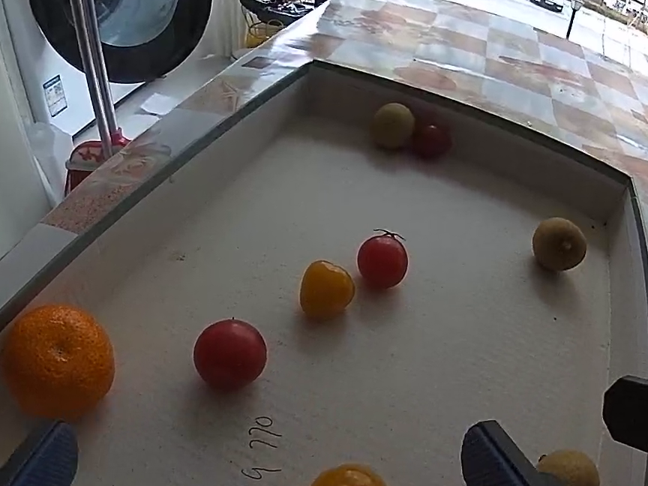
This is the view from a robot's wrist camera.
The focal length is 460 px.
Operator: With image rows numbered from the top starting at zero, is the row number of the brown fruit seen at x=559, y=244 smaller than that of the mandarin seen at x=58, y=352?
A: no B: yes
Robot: B
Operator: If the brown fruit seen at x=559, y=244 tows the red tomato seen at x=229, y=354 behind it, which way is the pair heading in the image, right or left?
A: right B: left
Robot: A
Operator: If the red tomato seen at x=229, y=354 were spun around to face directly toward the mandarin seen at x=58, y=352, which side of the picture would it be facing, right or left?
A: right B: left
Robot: B
